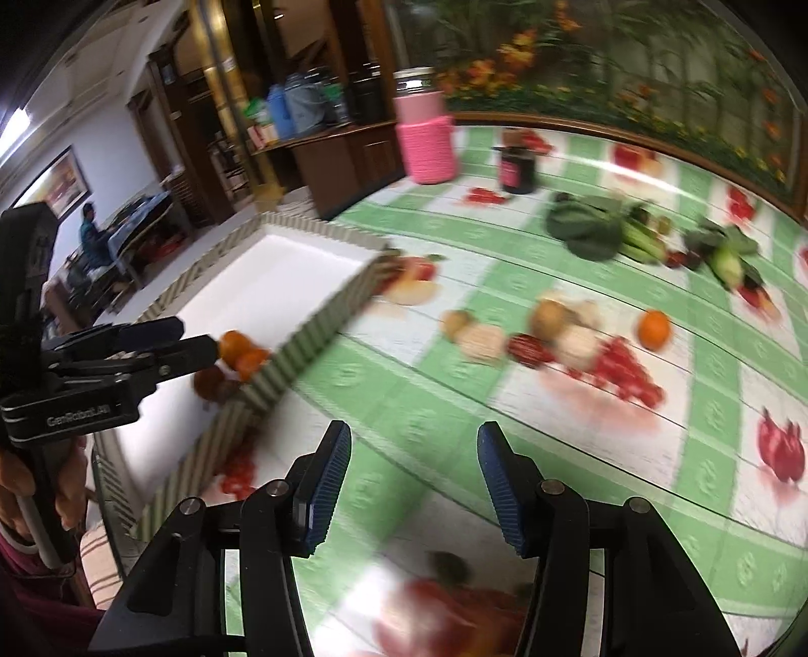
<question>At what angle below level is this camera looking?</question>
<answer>45 deg</answer>
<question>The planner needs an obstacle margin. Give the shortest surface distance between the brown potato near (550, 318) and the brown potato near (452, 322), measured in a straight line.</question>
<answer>4 cm</answer>
